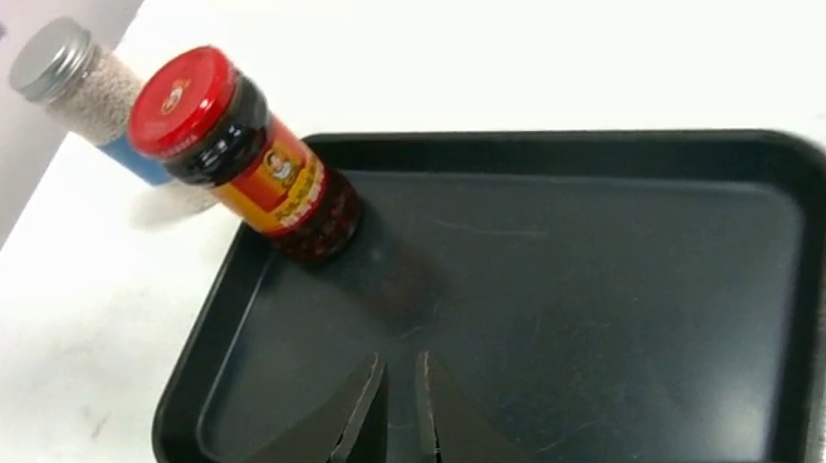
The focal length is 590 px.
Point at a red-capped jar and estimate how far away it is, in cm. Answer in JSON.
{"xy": [202, 118], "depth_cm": 27.6}
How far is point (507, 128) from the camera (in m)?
0.364
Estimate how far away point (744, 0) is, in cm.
32.6
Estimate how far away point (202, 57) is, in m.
0.295
